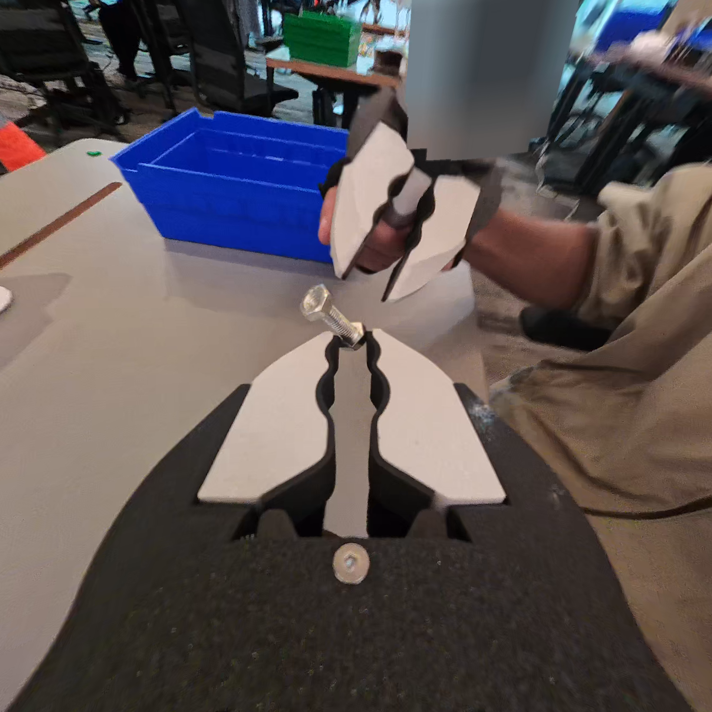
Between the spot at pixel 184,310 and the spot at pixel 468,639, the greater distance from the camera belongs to the spot at pixel 184,310.
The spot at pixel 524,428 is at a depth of 39.0 cm.
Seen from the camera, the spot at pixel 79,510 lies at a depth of 21.8 cm.
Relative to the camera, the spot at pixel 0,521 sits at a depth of 21.0 cm.
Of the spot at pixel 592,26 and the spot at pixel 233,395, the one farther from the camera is the spot at pixel 592,26.
